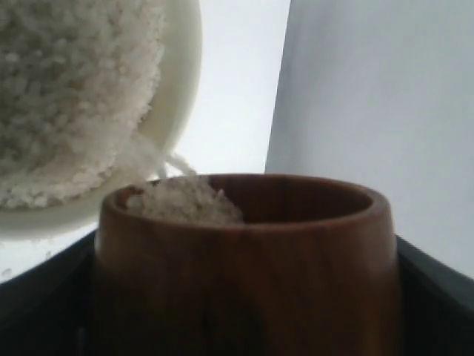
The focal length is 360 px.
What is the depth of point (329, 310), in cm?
6.9
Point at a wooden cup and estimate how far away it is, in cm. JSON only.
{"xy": [300, 281], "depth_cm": 6.7}
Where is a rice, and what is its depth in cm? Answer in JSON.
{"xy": [79, 59], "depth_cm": 13.1}
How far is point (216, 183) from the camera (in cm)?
13.4
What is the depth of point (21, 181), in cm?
12.6
